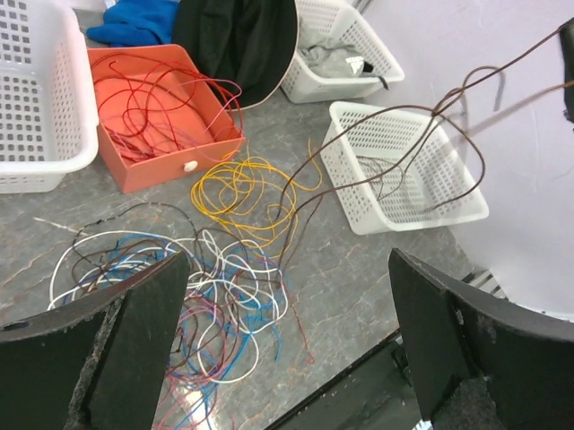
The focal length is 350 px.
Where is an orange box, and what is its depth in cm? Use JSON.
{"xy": [136, 175], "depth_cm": 43.9}
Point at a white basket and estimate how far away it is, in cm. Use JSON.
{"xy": [437, 176], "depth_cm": 80.6}
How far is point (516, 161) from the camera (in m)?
0.727
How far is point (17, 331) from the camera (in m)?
0.068
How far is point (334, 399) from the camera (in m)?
0.474
